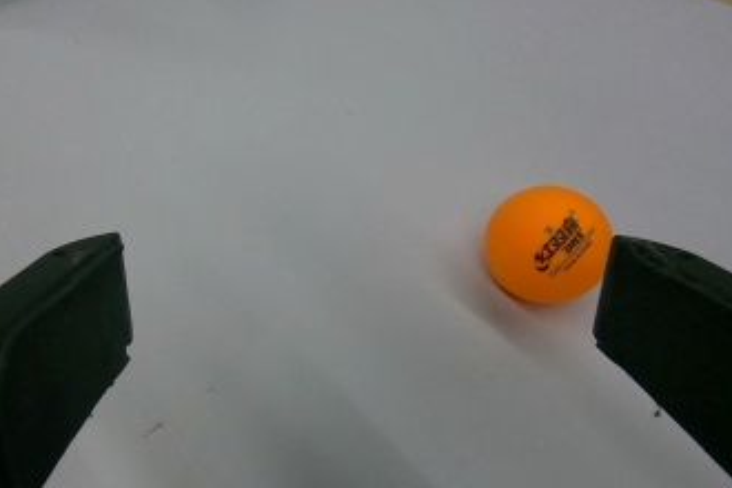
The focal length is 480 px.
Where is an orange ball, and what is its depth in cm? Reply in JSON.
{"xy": [549, 231], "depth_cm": 14.6}
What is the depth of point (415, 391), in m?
0.152
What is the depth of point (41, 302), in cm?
5.7
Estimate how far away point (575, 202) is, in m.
0.149
